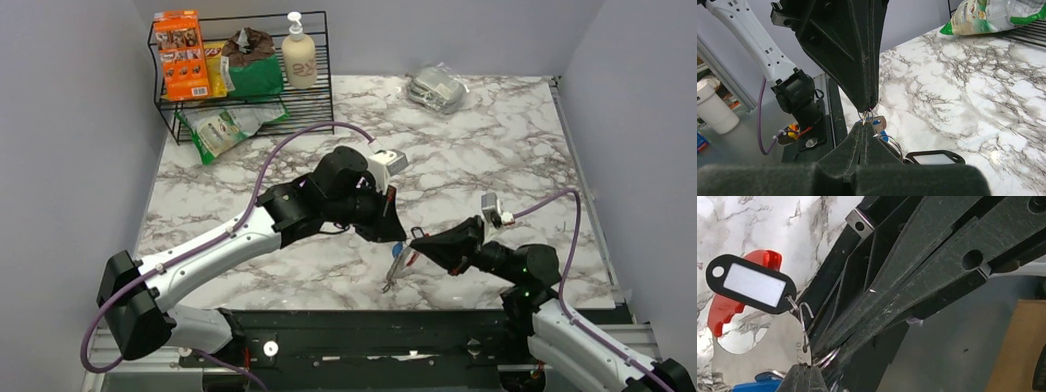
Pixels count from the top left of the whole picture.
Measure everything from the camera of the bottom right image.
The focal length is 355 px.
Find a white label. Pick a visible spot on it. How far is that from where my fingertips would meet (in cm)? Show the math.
Where the fingertips would meet: pixel (805, 373), depth ≈ 14.9 cm
White label: pixel (749, 283), depth ≈ 19.0 cm
Forward = object depth - fingertip depth = 19.0 - 14.9 = 4.1 cm
Right of the fingertips ≈ -3.2 cm
Down from the fingertips ≈ -4.3 cm
Total distance = √(forward² + right² + down²) = √(4.1² + (-3.2)² + (-4.3)²) = 6.7 cm
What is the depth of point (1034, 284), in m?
0.72
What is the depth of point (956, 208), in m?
0.15
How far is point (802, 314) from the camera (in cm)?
20.1
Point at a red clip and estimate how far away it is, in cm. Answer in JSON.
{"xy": [729, 308], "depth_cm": 25.3}
